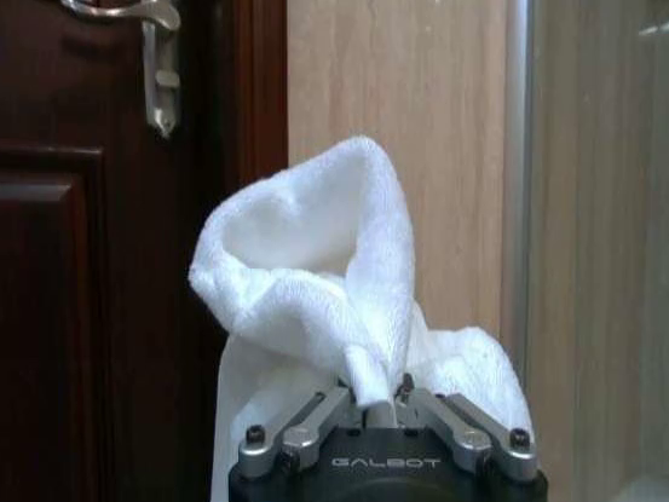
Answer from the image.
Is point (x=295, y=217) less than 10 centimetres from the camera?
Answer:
No.
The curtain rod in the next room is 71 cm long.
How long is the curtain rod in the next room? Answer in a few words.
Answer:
71 cm long.
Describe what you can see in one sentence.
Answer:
My gripper is holding a bunched-up white towel in front of a dark brown door with a silver handle and a light beige wall.
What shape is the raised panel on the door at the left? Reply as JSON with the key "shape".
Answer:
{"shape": "rectangular"}
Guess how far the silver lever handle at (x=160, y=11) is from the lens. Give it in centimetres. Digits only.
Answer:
51.4
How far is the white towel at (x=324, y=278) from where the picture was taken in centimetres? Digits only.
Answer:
21.4
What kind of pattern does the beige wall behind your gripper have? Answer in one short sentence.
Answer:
It has faint vertical streaks, like wood grain.
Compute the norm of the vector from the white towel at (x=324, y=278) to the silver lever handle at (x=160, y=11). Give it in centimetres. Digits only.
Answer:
44.1
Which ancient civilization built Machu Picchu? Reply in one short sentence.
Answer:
The Inca built Machu Picchu.
